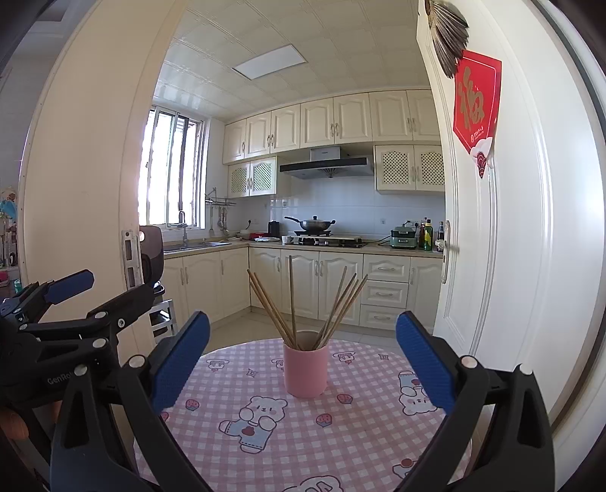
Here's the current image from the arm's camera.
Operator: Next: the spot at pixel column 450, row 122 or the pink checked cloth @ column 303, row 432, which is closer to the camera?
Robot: The pink checked cloth @ column 303, row 432.
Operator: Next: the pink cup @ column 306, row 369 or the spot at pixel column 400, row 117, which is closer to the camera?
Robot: The pink cup @ column 306, row 369.
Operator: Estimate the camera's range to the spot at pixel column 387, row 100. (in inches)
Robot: 70.4 inches.
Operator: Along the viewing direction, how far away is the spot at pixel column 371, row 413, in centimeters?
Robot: 30.5 centimeters.
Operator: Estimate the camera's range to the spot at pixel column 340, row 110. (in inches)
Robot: 78.7 inches.
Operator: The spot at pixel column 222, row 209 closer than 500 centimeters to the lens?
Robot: Yes.
